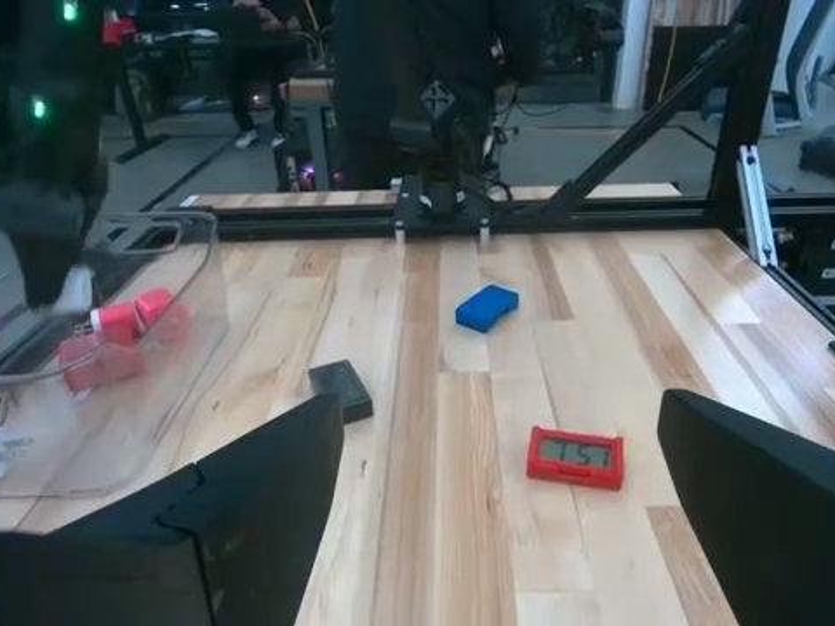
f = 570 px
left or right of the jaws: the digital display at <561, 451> right
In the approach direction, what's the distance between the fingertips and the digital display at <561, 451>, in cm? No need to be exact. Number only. 24
